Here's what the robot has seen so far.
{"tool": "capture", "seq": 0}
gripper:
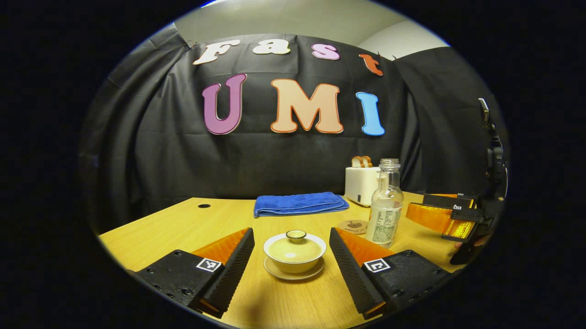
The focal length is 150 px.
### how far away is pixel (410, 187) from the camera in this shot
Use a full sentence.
The z-distance from the camera to pixel (410, 187) is 59.0 cm.

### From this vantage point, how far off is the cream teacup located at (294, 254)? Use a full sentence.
In this image, the depth of the cream teacup located at (294, 254) is roughly 15.1 cm.

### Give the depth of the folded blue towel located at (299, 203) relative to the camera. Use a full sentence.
From where the picture was taken, the folded blue towel located at (299, 203) is about 53.2 cm away.

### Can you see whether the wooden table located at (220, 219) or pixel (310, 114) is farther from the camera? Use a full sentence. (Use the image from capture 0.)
Between pixel (310, 114) and the wooden table located at (220, 219), the one that lies farther from the camera is pixel (310, 114).

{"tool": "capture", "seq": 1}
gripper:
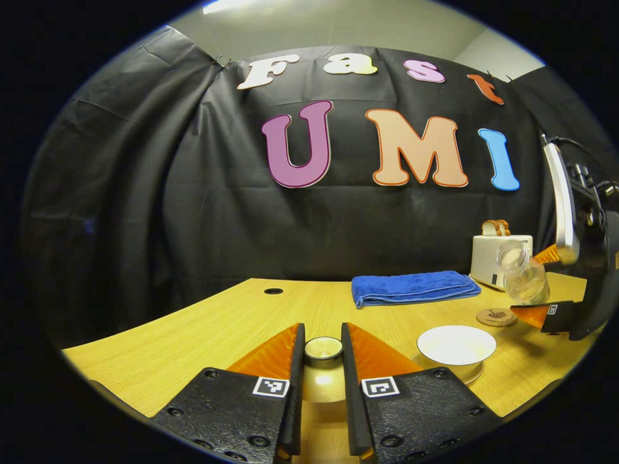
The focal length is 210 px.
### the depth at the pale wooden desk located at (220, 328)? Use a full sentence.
The scene depth at the pale wooden desk located at (220, 328) is 29.0 cm.

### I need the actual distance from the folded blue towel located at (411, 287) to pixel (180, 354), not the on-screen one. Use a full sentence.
Measured in 3D, the distance from the folded blue towel located at (411, 287) to pixel (180, 354) is 51.8 cm.

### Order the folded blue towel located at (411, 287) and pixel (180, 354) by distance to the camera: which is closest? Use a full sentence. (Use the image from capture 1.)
Of the folded blue towel located at (411, 287) and pixel (180, 354), the one in front from the camera's view is pixel (180, 354).

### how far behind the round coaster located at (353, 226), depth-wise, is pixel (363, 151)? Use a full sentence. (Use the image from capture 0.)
The camera's distance to pixel (363, 151) is greater than its distance to the round coaster located at (353, 226) by 35.3 cm.

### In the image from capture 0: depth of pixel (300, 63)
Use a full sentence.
The depth of pixel (300, 63) is 62.8 cm.

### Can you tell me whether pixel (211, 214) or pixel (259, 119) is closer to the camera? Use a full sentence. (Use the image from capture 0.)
Out of pixel (211, 214) and pixel (259, 119), closest to the camera is pixel (211, 214).

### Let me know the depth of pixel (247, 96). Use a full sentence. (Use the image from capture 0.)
Pixel (247, 96) lies at roughly 59.4 cm from the camera.

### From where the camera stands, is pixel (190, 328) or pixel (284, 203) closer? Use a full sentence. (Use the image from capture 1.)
Of pixel (284, 203) and pixel (190, 328), the one nearer the lens is pixel (190, 328).

